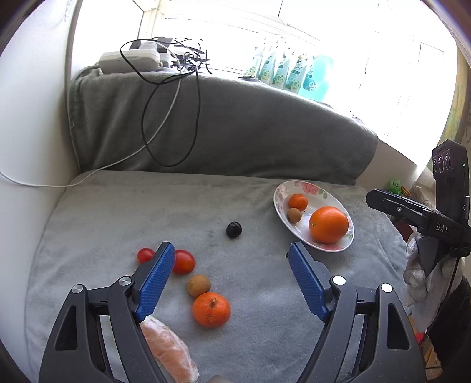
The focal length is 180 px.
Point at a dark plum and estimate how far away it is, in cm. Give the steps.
Position in the image: (234, 229)
Endpoints: (227, 236), (240, 223)
Span in pixels = √((240 - 227)² + (236 - 223)²) = 18 px
Real span ≈ 2.6 cm
Depth = focal length · real span / span in pixels = 180 · 2.6 / 18 = 26.0 cm
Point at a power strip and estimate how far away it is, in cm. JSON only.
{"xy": [132, 57], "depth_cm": 21.6}
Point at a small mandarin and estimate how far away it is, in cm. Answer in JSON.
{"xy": [298, 202], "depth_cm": 32.0}
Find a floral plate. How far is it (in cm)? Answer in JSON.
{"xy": [337, 249], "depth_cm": 25.1}
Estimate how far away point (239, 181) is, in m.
0.374
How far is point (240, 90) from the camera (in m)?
0.290
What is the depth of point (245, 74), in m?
0.619
